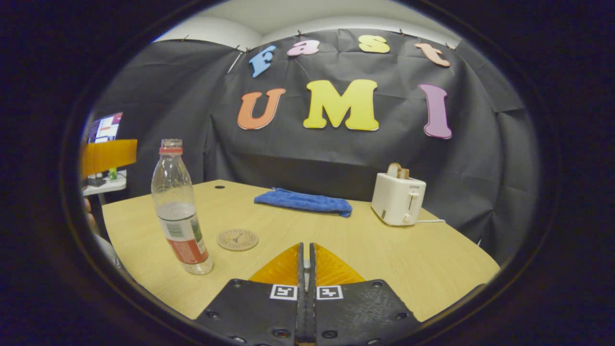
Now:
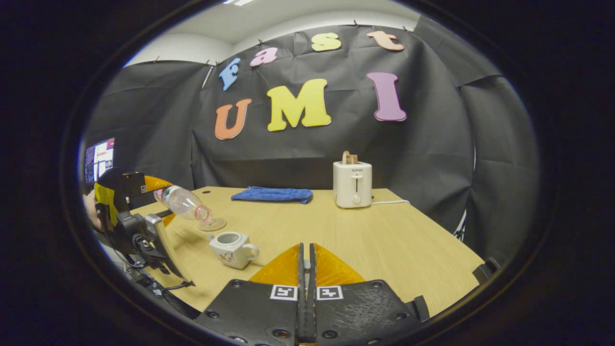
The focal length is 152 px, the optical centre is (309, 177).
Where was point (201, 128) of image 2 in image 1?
[222, 114]
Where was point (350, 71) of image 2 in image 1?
[400, 78]
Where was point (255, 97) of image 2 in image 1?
[290, 88]
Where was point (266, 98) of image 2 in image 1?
[305, 91]
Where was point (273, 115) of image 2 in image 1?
[311, 110]
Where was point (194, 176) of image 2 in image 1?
[206, 166]
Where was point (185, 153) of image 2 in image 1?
[199, 139]
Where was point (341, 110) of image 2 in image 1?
[389, 118]
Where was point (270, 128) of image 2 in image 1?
[306, 124]
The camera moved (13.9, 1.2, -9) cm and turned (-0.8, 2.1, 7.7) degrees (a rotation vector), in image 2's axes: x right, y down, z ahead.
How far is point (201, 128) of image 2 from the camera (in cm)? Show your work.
In image 1: (222, 114)
Lens distortion: too large to triangulate
Depth ≈ 91.1 cm
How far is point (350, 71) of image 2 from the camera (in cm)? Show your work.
In image 1: (400, 78)
Lens distortion: too large to triangulate
Depth ≈ 59.7 cm
